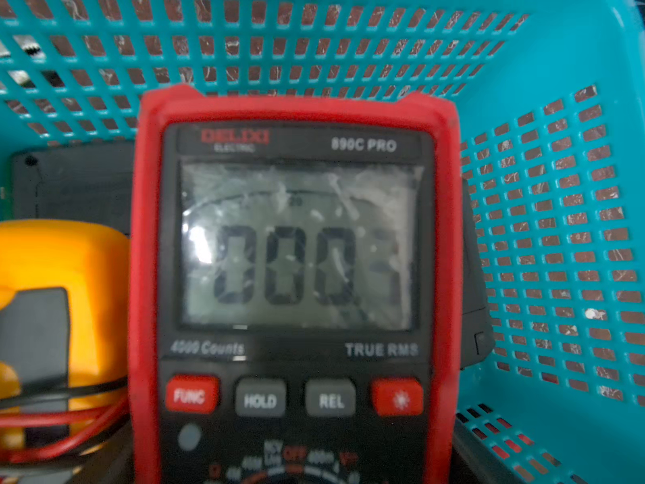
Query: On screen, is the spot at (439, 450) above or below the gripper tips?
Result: The spot at (439, 450) appears below the gripper tips in the picture.
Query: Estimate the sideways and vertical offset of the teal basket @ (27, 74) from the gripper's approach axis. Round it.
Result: Shift 11 centimeters left and 9 centimeters up.
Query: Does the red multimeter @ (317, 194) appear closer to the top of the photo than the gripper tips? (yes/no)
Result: Yes.
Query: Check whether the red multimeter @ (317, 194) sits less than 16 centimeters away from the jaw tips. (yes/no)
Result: Yes.
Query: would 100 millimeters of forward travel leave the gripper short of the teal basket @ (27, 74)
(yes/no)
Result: No.
